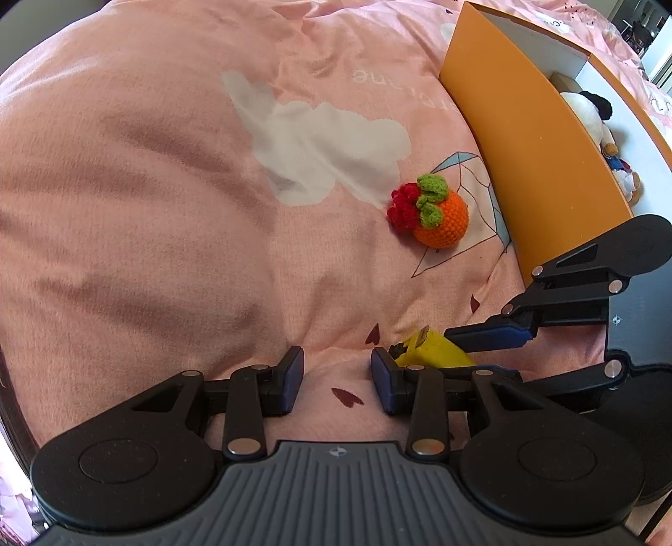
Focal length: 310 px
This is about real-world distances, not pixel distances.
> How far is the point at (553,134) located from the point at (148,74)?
0.24 meters
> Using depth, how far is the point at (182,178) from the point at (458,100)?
0.28 meters
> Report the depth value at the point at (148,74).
0.11 meters
